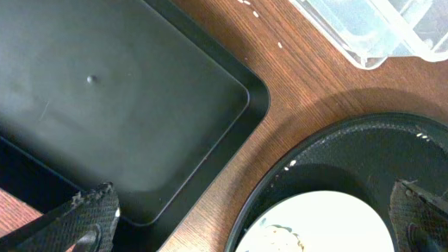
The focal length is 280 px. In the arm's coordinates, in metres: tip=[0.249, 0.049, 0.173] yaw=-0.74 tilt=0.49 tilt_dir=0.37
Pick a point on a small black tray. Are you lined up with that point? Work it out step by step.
Small black tray: pixel (122, 103)
Where the gripper would land: (211, 127)
Offset right in the picture ~ -0.080 m
Offset up in the picture ~ 0.023 m
Picture right, in the arm's axes = (cos(yaw), sin(yaw)) = (cos(-0.74), sin(-0.74)) = (0.738, -0.674)
Picture up, in the arm's axes = (-sin(yaw), cos(yaw)) = (0.674, 0.738)
Move = offset right * picture right + offset up * picture up = -0.080 * (0.738, -0.674) + 0.023 * (0.674, 0.738) = (-0.044, 0.071) m
Target = tip + move = (0.249, 0.049) + (-0.044, 0.071) = (0.205, 0.120) m
Length of the move = sqrt((-0.044)**2 + 0.071**2) = 0.084 m
Lined up (within 0.02 m)? 0.084 >= 0.02, so no
